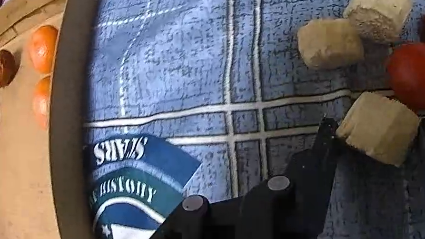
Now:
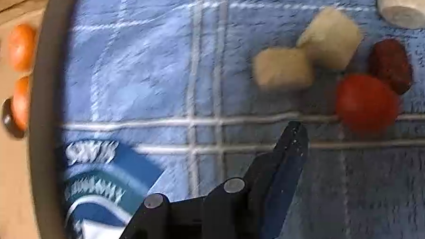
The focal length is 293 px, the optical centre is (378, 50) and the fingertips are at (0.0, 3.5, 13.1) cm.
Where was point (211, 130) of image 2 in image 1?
[252, 116]
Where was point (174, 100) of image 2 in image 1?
[210, 87]
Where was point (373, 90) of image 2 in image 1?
out of view
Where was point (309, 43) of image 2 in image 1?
[357, 13]
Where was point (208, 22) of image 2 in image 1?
[244, 1]
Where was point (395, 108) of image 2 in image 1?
out of view
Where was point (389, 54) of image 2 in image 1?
out of view
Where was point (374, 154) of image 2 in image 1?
out of view
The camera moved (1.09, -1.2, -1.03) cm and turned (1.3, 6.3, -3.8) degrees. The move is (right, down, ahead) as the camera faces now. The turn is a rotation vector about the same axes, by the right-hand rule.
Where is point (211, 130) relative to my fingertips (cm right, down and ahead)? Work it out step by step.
Match in image 1: (252, 116)
Lens distortion: too large to triangulate
Estimated depth: about 12.9 cm
Right of the camera: about -8.6 cm
Down from the camera: about 4.1 cm
Offset = (right, down, depth) - fingertips = (-8.6, 4.1, 12.9) - (0.0, 3.5, 13.1) = (-8.6, 0.6, -0.2) cm
Between the fingers? no
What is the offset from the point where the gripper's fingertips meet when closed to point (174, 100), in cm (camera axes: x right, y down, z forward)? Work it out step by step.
Match in image 1: (210, 87)
Lens distortion: too large to triangulate
Estimated depth: about 12.8 cm
Right of the camera: about -11.0 cm
Down from the camera: about 2.7 cm
Offset = (right, down, depth) - fingertips = (-11.0, 2.7, 12.8) - (0.0, 3.5, 13.1) = (-11.0, -0.8, -0.3) cm
Between the fingers? no
